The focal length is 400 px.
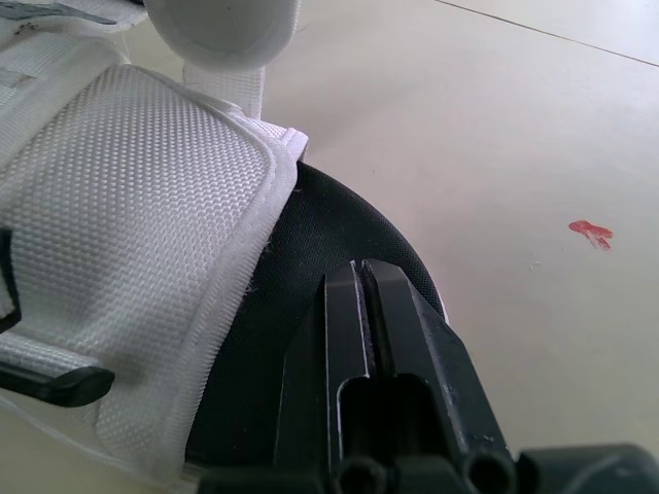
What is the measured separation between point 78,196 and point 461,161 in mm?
125

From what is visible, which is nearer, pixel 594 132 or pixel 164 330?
pixel 164 330

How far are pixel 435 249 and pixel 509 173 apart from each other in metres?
0.046

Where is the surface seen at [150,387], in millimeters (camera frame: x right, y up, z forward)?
(-32, -25, 71)

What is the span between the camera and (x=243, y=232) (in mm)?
80

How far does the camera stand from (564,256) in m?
0.121

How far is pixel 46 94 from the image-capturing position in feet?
0.261

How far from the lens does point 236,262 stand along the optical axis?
0.077 metres

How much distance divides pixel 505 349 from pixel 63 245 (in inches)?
3.98

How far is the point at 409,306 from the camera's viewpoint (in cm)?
7.0

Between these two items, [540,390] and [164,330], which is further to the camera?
[540,390]

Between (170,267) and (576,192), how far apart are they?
5.20 inches

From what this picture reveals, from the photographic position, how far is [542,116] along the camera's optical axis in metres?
0.165

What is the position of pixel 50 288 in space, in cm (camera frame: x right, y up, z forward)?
(-4.9, -0.7, 6.9)

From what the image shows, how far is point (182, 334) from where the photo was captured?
0.234ft

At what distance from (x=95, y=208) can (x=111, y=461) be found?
1.89 inches

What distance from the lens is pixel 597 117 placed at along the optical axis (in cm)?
16.2

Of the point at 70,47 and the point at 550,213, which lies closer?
the point at 70,47

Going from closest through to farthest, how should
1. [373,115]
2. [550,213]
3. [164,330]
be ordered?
[164,330]
[550,213]
[373,115]

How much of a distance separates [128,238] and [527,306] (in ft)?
0.331

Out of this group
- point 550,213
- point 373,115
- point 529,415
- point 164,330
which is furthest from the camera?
point 373,115

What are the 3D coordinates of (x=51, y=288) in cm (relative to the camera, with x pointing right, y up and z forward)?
(-4.9, -0.7, 6.9)

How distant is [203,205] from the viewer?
0.081 m
